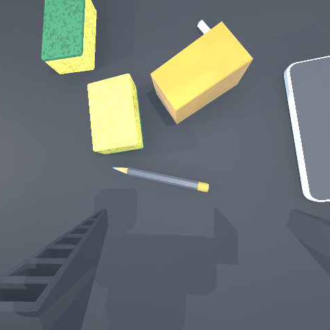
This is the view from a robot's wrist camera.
**Question:** How far left/right must the TCP travel to sit in line with the sponge located at (115, 115)?
**Answer:** left by 6.8 cm

**Question:** For alignment with the block located at (201, 72), would you move the gripper left or right?
**Answer:** right

**Question:** How far in front of the tool tip does the pencil sit along the gripper's pointing direction, ignoring sideways offset?
**Answer:** 10.4 cm

**Question:** How far must the end effector move forward until its tips are level with the block located at (201, 72)?
**Answer:** 10.5 cm

**Question:** For a straight-on approach to the phone, what lateral and vertical repositioning does the gripper need first?
**Answer:** right by 16.0 cm, up by 4.5 cm

**Question:** Could you work out how far sideways the hand needs to shift to line up with the pencil?
**Answer:** left by 0.7 cm

